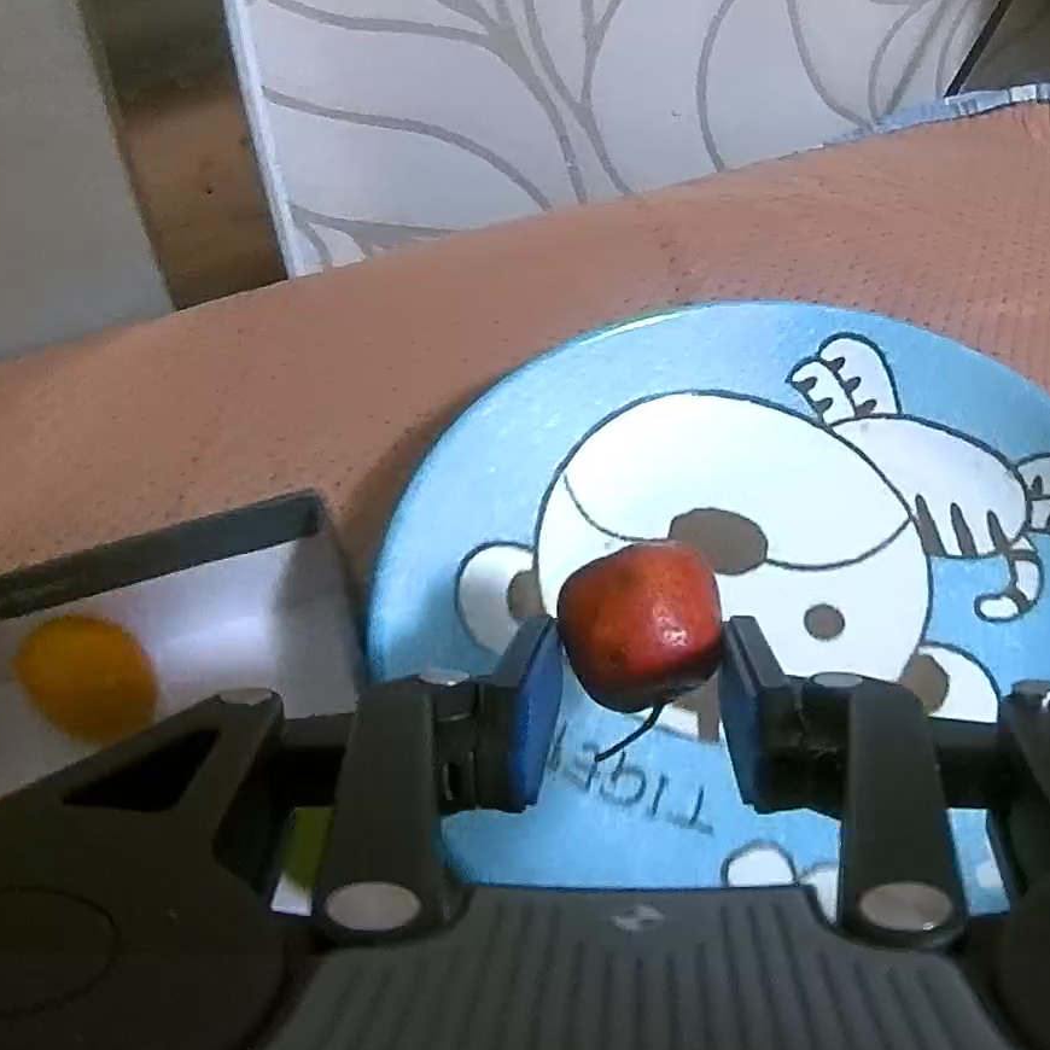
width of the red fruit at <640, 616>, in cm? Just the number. 2.5
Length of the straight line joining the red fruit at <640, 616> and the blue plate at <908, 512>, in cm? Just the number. 13.6
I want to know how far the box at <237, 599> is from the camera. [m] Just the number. 0.208
